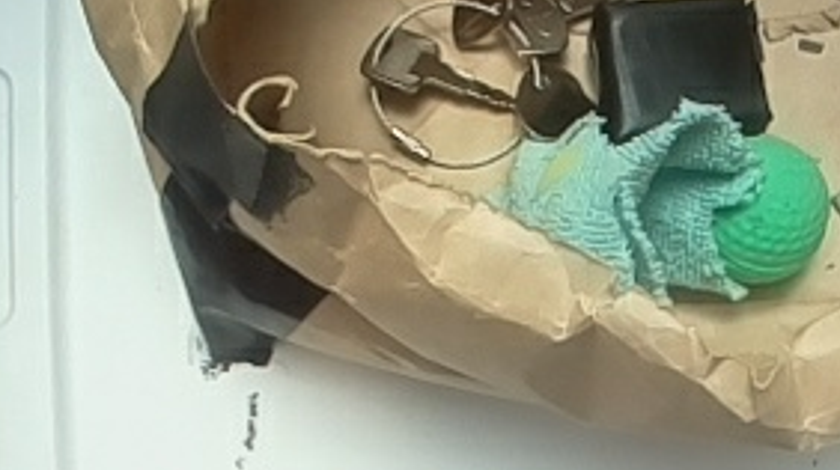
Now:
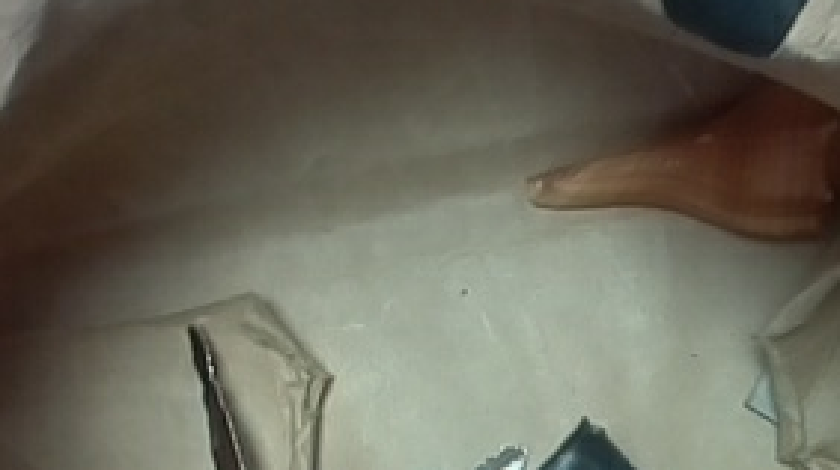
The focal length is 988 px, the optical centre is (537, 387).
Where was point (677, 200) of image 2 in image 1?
out of view
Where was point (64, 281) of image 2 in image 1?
out of view
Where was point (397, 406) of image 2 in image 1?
out of view
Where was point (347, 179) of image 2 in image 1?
out of view
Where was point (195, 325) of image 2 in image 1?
out of view
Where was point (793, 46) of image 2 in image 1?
out of view
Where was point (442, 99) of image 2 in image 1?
out of view
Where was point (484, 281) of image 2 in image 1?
out of view
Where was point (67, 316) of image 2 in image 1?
out of view
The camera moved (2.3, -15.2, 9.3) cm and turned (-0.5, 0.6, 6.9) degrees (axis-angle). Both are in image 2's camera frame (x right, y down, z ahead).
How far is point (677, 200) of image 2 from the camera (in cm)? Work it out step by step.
Match in image 1: out of view, so can't triangulate
Depth ≈ 20.6 cm
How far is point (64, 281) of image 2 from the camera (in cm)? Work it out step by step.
Match in image 1: out of view, so can't triangulate
Depth ≈ 21.2 cm
